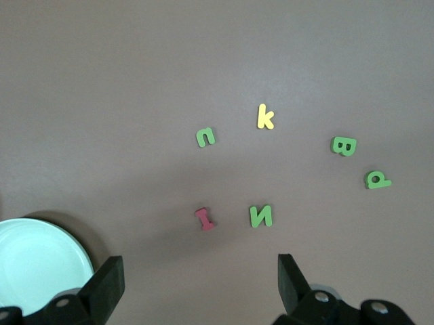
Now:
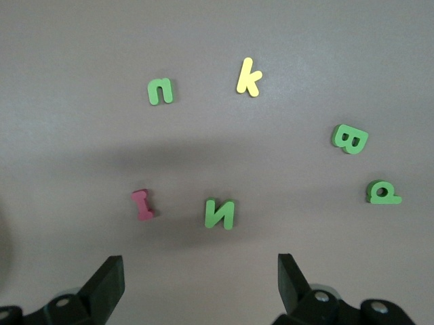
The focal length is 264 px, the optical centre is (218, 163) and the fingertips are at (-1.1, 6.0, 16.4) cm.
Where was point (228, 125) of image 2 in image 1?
[256, 152]
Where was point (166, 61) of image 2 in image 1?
[206, 116]
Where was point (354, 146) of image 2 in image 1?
[348, 150]
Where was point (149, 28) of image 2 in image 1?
[191, 95]
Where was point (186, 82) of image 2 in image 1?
[222, 127]
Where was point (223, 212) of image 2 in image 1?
[263, 214]
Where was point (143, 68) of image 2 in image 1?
[191, 123]
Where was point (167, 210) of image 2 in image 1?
[222, 220]
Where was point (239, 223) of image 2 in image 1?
[276, 220]
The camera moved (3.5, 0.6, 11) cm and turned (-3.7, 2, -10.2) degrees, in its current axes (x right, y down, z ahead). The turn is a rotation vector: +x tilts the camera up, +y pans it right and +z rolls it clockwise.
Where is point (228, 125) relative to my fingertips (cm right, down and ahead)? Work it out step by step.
Match in image 1: (256, 152)
Lens distortion: small
Corrected for the turn = (256, 152) rotated by (3.7, -2, 10.2) degrees = (250, 141)
Parallax in x = 250 - 228 = 22 px
Pixels from centre = 250 - 218 = 32 px
Depth = (focal length × move right - pixels from centre × move ahead) / parallax = (264 × 3.5 - 32 × 11) / 22 = (924 - 352) / 22 = 572 / 22 = 26.0 cm
Right of the camera = (x - centre x) × depth / focal length = (228 - 218) × 26.0 / 264 = 1.0 cm
Down from the camera = (y - centre y) × depth / focal length = (125 - 163) × 26.0 / 264 = -3.7 cm
From the fingertips = (right, down, depth) - fingertips = (1.0, -3.7, 26.0) - (-1.1, 6.0, 16.4) = (2.1, -9.7, 9.6) cm
Between the fingers? no
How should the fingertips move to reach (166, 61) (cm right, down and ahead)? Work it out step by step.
Match in image 1: (206, 116)
Lens distortion: small
Corrected for the turn = (206, 116) rotated by (3.7, -2, 10.2) degrees = (207, 96)
Parallax in x = 207 - 166 = 41 px
Pixels from centre = 207 - 218 = -11 px
Depth = (focal length × move right - pixels from centre × move ahead) / parallax = (264 × 3.5 - (-11) × 11) / 41 = (924 - (-121)) / 41 = 1045 / 41 = 25.5 cm
Right of the camera ≈ -5.0 cm
Down from the camera ≈ -10.0 cm
From the fingertips = (right, down, depth) - fingertips = (-5.0, -10.0, 25.5) - (-1.1, 6.0, 16.4) = (-3.9, -16.0, 9.1) cm
Between the fingers? no
